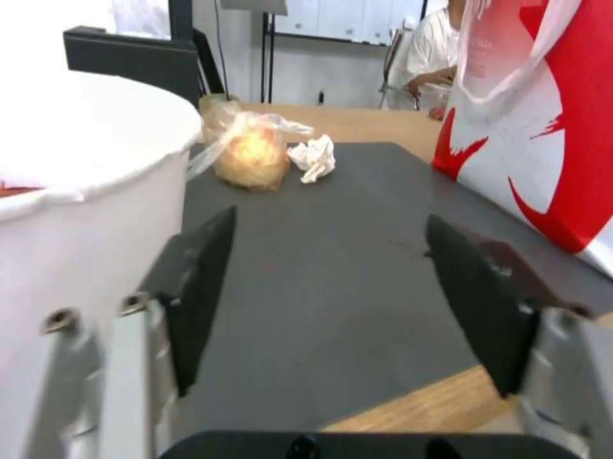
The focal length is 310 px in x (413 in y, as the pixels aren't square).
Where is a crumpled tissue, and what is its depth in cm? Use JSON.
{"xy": [314, 158], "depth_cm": 40.7}
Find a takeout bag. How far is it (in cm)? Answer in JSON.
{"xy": [543, 127], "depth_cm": 33.2}
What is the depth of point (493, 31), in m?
0.357
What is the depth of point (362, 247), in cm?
31.2
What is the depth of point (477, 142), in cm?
42.2
